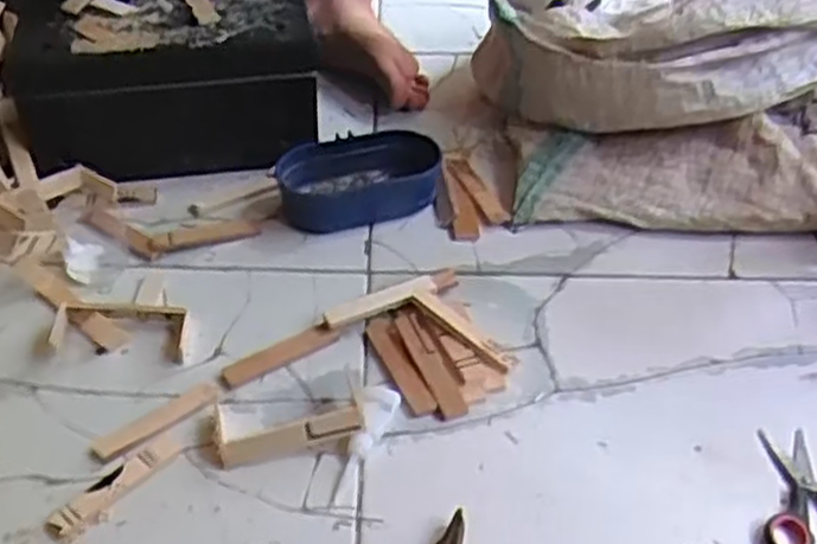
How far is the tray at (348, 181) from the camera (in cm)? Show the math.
Edge pixels: (279, 196), (441, 164)
Real size ≈ 15.5 cm
Size in the image = √((441 - 279)² + (196 - 164)²) = 165 px
Focal length ≈ 910 px
Distance = focal length × real size / size in the image = 910 × 15.5 / 165 = 85.5 cm
